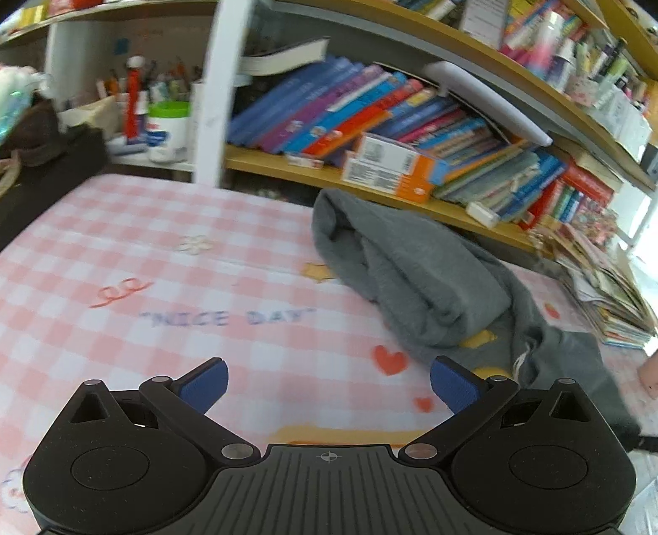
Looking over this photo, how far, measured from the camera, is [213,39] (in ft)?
1.017

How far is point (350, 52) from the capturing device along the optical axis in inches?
20.18

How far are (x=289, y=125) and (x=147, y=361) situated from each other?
40.7 cm

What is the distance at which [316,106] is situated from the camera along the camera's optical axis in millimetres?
451

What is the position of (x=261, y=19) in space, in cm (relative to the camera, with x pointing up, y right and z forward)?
(50.5, -13.6, 48.3)

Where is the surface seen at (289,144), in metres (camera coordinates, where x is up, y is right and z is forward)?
(0.200, -0.064, 0.483)

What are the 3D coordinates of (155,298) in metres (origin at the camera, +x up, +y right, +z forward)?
(-0.026, -0.152, 0.246)

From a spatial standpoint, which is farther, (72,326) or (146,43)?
(146,43)

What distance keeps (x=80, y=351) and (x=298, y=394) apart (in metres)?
0.176

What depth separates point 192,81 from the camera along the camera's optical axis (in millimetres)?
505

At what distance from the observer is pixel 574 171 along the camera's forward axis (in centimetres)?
50.9

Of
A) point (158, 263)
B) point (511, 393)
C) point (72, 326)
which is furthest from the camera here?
point (158, 263)

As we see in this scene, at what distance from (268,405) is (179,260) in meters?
0.177

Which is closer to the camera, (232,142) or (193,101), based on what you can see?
(193,101)

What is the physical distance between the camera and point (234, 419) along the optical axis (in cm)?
18.4

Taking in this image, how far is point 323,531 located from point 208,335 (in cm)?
21.8

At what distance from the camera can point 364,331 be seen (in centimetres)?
28.3

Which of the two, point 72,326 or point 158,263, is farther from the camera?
point 158,263

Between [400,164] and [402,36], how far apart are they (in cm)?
23.3

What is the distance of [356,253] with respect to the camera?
354 mm

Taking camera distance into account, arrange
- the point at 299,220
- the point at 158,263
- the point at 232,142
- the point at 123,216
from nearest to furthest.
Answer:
1. the point at 158,263
2. the point at 123,216
3. the point at 299,220
4. the point at 232,142

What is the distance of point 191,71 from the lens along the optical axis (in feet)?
1.705

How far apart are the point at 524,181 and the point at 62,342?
726mm
